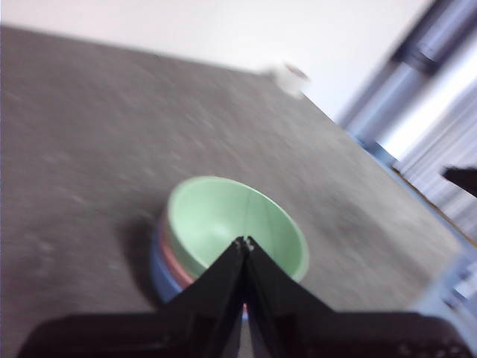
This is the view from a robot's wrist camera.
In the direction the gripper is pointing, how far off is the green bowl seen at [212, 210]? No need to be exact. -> Approximately 25 centimeters.
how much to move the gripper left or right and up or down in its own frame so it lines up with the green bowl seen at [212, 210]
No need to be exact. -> It's 4 centimeters to the left and 11 centimeters down.
